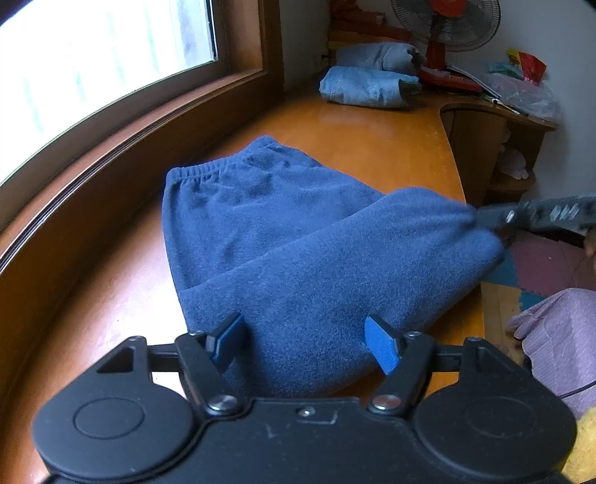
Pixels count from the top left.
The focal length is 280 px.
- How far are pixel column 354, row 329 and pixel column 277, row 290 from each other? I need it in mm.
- Approximately 48mm.
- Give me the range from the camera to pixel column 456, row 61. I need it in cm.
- I'd estimate 101.5cm.
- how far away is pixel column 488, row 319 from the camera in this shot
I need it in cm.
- 112.6cm.
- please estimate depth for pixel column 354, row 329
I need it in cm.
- About 14.6cm.
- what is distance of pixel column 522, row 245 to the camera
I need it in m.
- Somewhere near 1.486m.
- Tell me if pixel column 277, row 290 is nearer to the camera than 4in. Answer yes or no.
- No.
